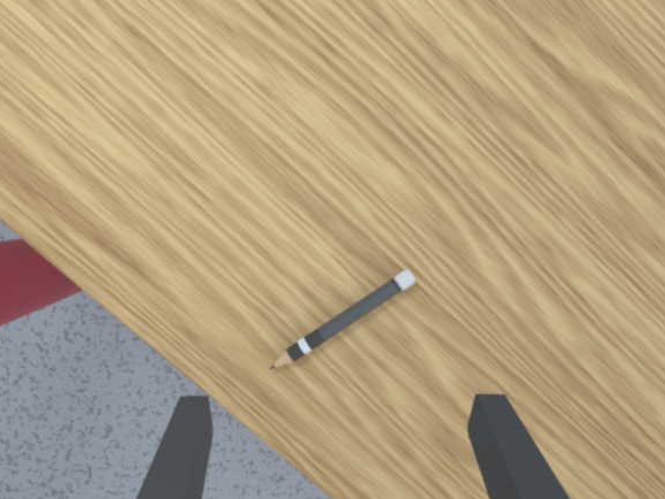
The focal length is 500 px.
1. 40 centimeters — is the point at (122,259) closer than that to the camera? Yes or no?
yes
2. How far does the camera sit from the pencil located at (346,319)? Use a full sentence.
The depth of the pencil located at (346,319) is 28.4 centimeters.
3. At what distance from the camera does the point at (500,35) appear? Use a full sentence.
Along the camera's viewing axis, the point at (500,35) is 28.5 centimeters out.
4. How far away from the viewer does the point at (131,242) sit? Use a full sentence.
The range from the camera to the point at (131,242) is 27.8 centimeters.
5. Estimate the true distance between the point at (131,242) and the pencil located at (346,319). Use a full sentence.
The point at (131,242) and the pencil located at (346,319) sit about 13.0 centimeters from each other.
